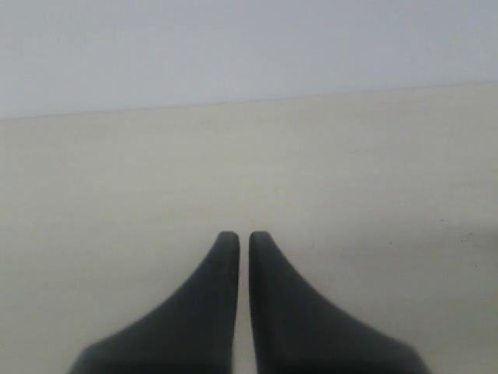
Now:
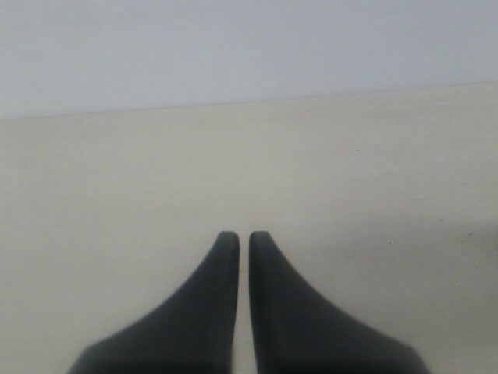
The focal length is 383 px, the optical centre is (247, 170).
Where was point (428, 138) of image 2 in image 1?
[428, 139]
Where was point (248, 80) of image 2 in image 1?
[248, 81]
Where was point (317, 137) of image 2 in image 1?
[317, 138]
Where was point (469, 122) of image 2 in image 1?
[468, 123]
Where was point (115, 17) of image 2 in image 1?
[115, 18]
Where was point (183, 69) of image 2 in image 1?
[183, 69]
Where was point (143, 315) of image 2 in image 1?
[143, 315]
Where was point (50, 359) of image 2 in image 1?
[50, 359]
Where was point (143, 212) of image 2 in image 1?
[143, 213]
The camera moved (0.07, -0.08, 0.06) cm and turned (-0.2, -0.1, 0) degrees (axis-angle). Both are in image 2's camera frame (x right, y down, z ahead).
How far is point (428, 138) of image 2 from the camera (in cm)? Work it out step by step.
Match in image 1: (428, 139)
Lens distortion: small
Without the rotation = (428, 139) rotated by (0.2, 0.1, 0) degrees = (429, 138)
Shift in x = 429 - 428 = 1 px, too small to triangulate
Depth: about 52.2 cm
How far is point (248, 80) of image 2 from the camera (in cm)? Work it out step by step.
Match in image 1: (248, 81)
Lens distortion: small
Without the rotation = (248, 81) rotated by (0.2, 0.1, 0) degrees = (249, 80)
Shift in x = 249 - 248 = 1 px, too small to triangulate
Depth: about 64.5 cm
